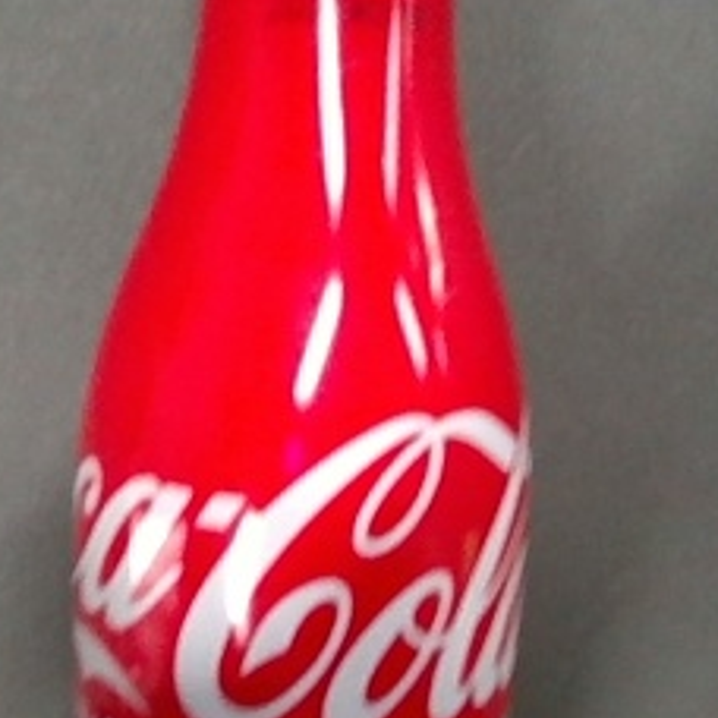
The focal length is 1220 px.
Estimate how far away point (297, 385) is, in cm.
11.4
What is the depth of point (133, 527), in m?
0.117
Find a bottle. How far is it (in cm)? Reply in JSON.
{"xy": [310, 404], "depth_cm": 11.4}
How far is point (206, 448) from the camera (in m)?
0.114
